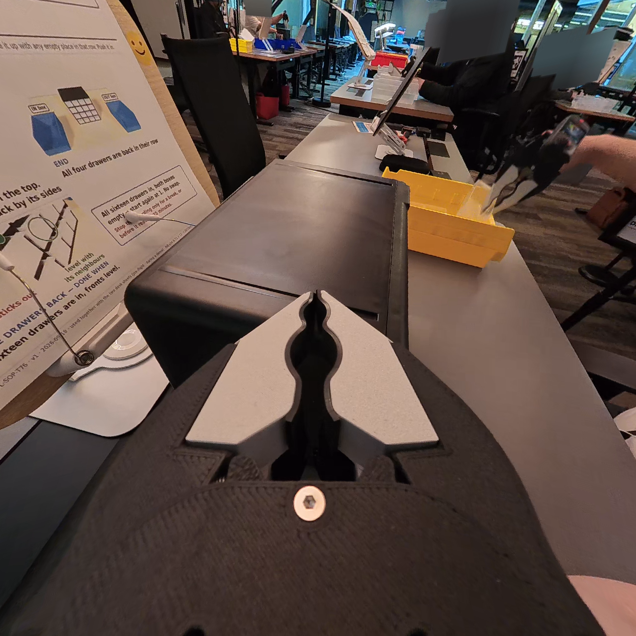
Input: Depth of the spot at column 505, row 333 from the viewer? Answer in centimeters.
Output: 46
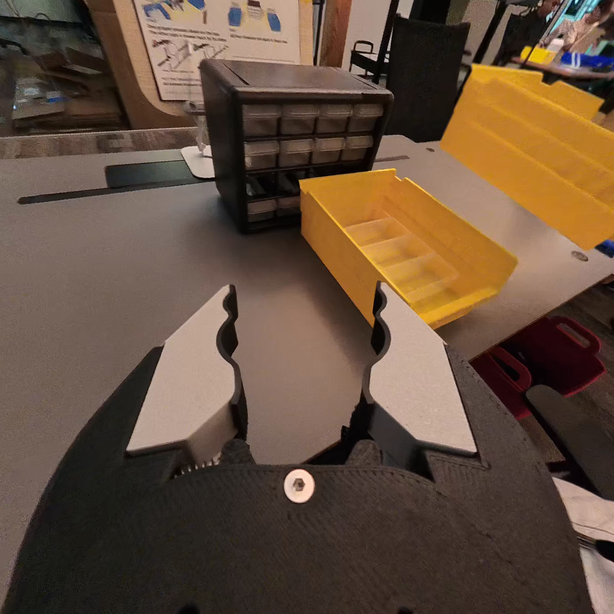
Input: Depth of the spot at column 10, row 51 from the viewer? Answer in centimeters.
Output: 319
